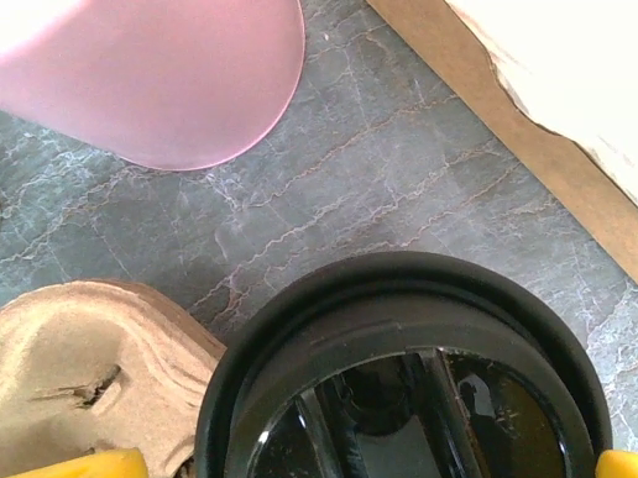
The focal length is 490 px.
If the arm on the image's left takes whichever of the two is further left, which does it take, the pink cup at pixel [157, 74] or the takeout coffee cup at pixel [403, 421]? Answer: The pink cup
Ranking the objects by how close they appear to the image's bottom edge, closest first, does the takeout coffee cup at pixel [403, 421] rank above the pink cup at pixel [157, 74]? Answer: Yes
Suppose the pink cup at pixel [157, 74] leans over sideways onto the takeout coffee cup at pixel [403, 421]. Which side of the pink cup at pixel [157, 74] should be propped, left or right, camera's view? Answer: Right
Reading the image line by line, starting at the top like a page of text, which of the takeout coffee cup at pixel [403, 421] or the pink cup at pixel [157, 74] comes later? Answer: The takeout coffee cup
